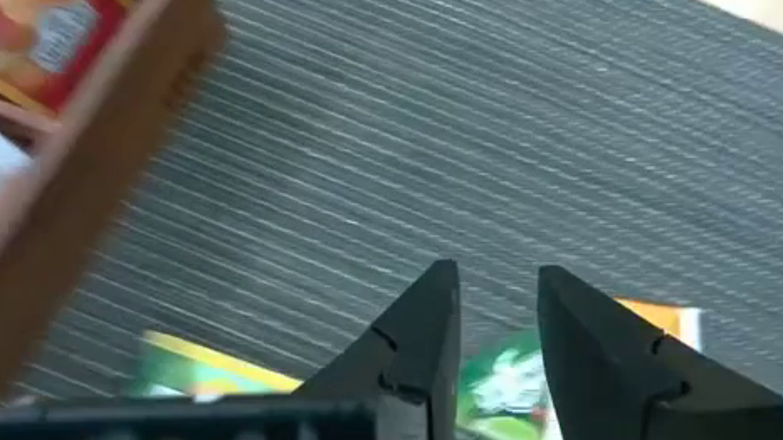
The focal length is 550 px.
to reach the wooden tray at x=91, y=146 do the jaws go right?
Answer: Nope
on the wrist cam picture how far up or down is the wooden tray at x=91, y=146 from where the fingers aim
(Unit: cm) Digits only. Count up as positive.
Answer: 0.4
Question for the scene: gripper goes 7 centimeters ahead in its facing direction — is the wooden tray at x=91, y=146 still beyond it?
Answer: Yep
